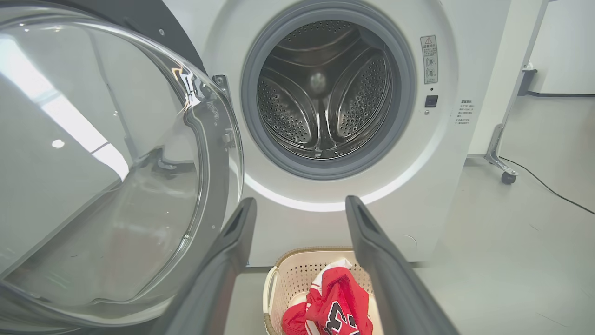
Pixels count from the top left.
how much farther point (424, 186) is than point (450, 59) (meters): 0.12
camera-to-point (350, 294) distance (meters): 0.45
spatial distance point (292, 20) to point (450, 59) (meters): 0.28
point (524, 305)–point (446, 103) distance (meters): 0.68
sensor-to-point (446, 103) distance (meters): 0.42
